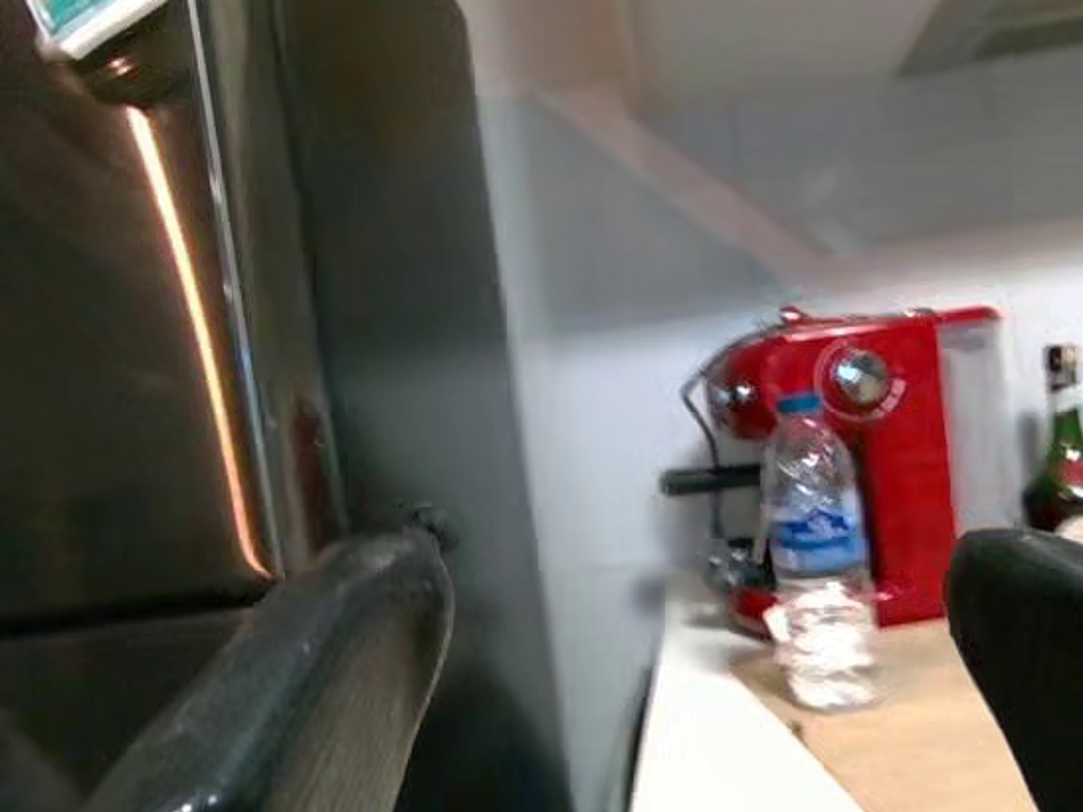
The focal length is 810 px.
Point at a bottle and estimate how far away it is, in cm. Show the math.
Position in the image: (812, 504)
Endpoints: (803, 395), (832, 708)
Size in the image = sqrt((832 - 803)**2 + (708 - 395)**2) = 314 px
Physical size ~ 20.5 cm
Depth = focal length * physical size / size in the image = 810 * 20.5 / 314 = 52.9 cm
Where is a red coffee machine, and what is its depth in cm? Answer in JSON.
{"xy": [907, 385], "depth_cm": 67.5}
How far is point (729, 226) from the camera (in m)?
0.899
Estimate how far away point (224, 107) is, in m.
0.357
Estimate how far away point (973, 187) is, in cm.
88.3
